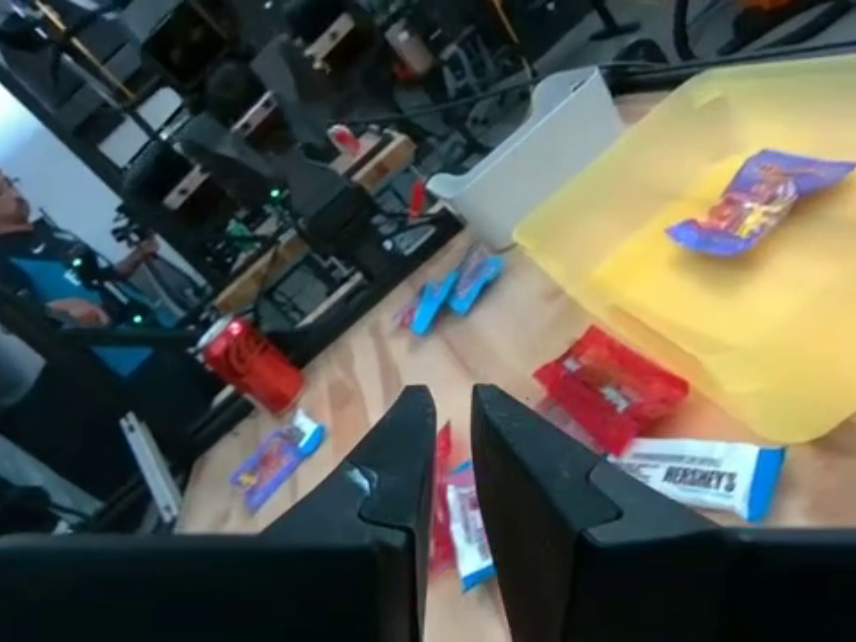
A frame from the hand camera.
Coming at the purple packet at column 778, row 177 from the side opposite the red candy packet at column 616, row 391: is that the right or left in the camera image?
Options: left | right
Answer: right
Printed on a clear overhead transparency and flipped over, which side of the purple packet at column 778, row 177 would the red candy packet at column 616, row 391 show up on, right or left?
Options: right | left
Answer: right
